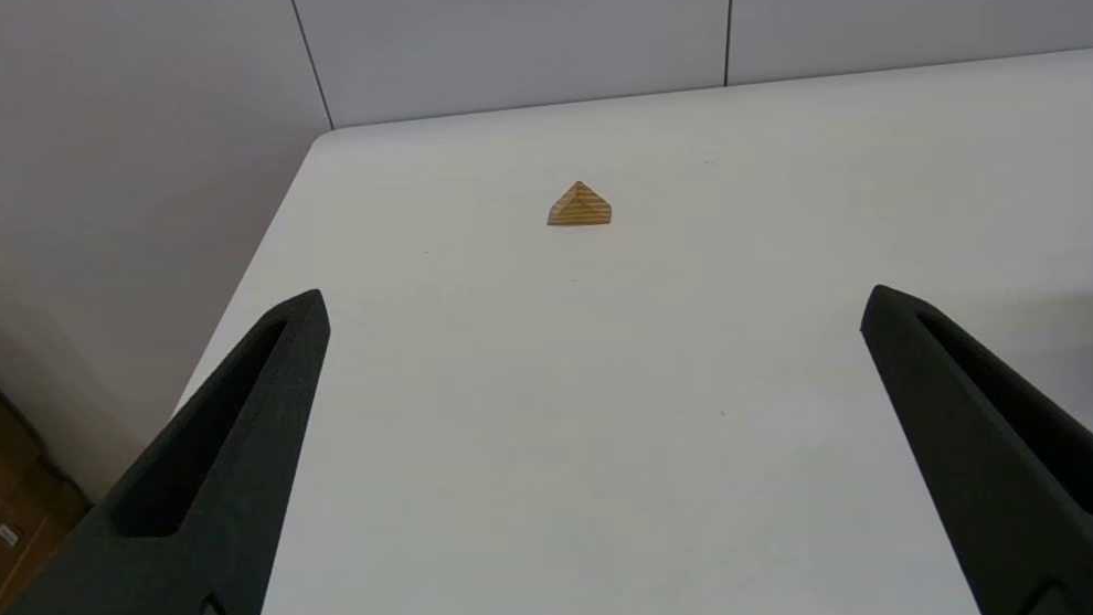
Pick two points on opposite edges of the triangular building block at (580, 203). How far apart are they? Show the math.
Real size: about 4.1 cm
Edges: (554, 203), (608, 203)
Apparent size = 608 - 554 = 54 px
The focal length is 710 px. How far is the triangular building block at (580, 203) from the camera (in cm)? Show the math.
Distance = focal length * real size / apparent size = 710 * 4.1 / 54 = 53.9 cm
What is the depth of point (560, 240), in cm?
52.5
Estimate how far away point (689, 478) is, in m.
0.36
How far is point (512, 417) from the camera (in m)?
0.40
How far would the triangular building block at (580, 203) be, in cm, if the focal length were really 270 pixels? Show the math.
Distance = focal length * real size / apparent size = 270 * 4.1 / 54 = 20.5 cm
